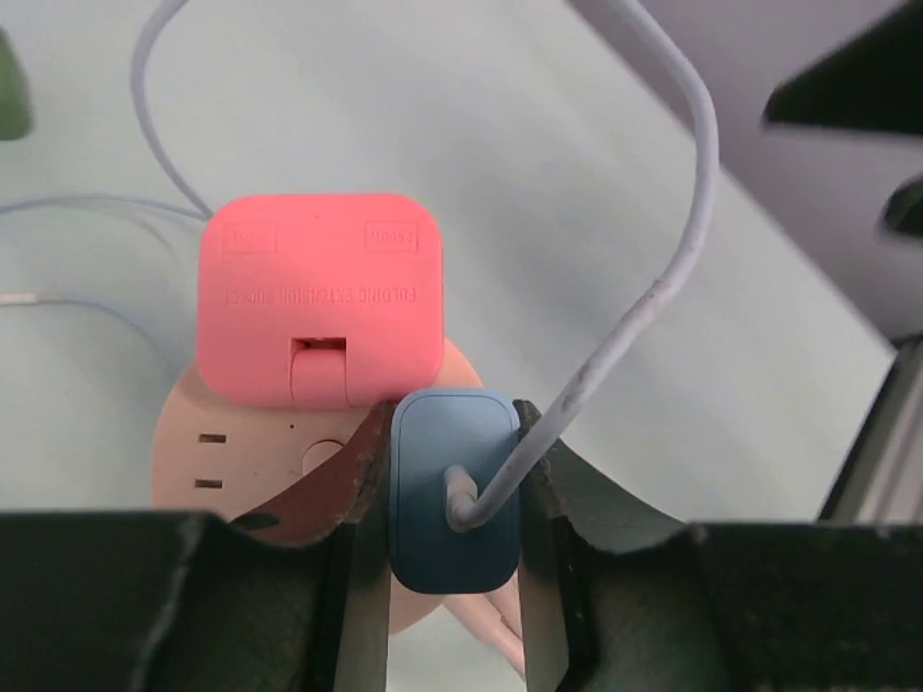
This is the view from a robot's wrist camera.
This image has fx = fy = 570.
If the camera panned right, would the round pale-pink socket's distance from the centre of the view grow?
yes

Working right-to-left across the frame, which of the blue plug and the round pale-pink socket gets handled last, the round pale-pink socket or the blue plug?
the round pale-pink socket

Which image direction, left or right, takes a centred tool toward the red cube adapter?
left

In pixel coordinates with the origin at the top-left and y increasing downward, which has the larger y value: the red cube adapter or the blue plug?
the blue plug

